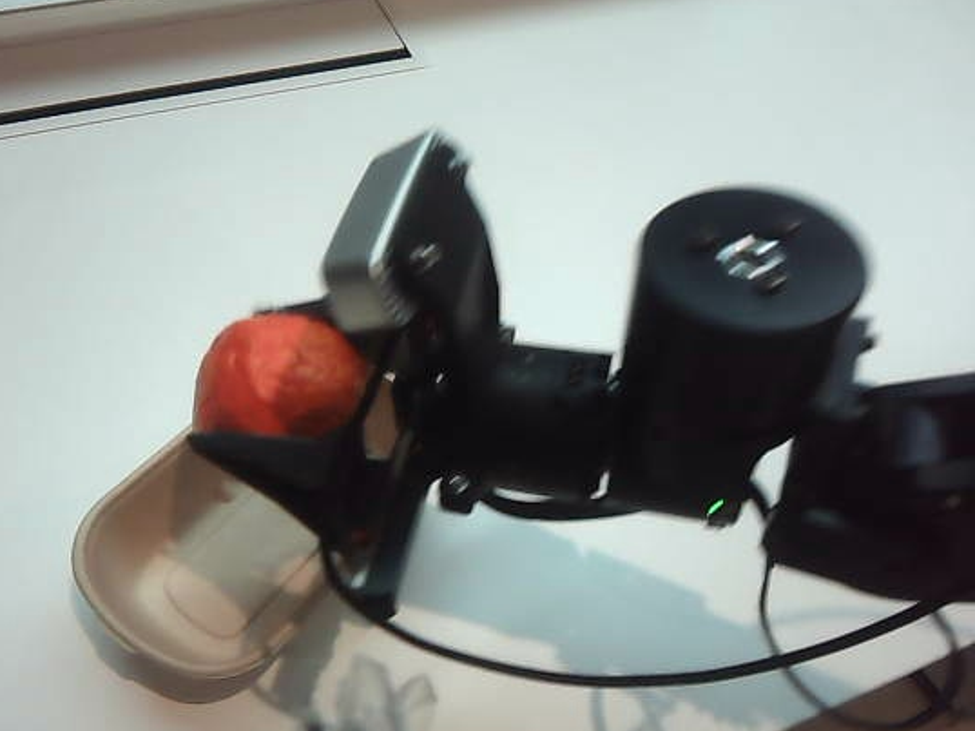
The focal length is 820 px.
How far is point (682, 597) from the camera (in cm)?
44.4
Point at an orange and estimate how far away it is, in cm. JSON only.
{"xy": [278, 376], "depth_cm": 31.6}
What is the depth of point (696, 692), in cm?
41.8
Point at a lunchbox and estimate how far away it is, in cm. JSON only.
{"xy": [169, 599], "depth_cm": 41.7}
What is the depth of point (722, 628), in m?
0.44
